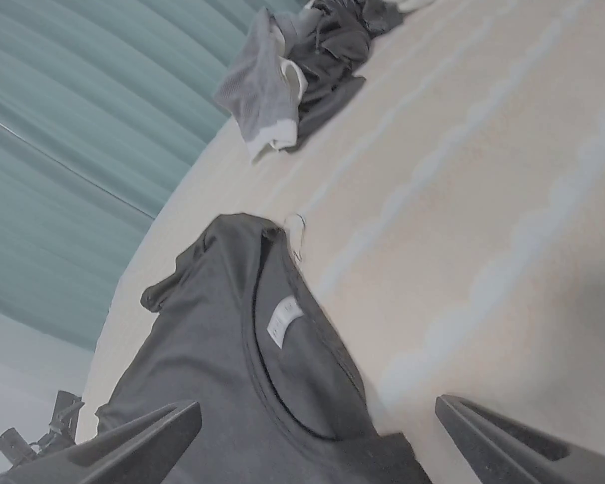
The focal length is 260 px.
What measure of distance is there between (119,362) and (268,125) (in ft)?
1.863

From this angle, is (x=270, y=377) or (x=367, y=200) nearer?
(x=270, y=377)

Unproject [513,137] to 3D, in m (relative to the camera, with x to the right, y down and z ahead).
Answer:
(0.115, -0.061, 0.115)

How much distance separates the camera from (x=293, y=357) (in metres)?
0.141

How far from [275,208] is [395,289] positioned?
0.168 metres

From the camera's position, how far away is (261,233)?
0.219 meters

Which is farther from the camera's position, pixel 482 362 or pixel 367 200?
pixel 367 200

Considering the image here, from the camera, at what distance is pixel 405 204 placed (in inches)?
5.79

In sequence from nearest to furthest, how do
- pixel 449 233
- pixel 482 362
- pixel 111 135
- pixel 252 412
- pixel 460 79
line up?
pixel 482 362 → pixel 449 233 → pixel 252 412 → pixel 460 79 → pixel 111 135

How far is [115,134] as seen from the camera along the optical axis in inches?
49.62

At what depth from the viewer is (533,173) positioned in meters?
0.098

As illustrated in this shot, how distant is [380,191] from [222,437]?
0.662 feet

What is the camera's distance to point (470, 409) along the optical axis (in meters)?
0.061

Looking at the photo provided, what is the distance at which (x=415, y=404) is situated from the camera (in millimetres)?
87

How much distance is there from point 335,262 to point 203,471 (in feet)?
0.593

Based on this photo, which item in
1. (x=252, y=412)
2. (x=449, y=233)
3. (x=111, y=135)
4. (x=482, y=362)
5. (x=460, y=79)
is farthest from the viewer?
(x=111, y=135)

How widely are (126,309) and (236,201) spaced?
0.571 m

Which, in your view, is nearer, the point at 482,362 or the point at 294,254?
the point at 482,362

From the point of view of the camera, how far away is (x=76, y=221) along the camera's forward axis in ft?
4.592

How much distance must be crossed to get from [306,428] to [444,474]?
68mm

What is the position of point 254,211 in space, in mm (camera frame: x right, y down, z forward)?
(-56, -36, 299)

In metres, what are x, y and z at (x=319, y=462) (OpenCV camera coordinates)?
(0.007, 0.099, 0.092)

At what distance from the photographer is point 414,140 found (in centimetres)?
17.0
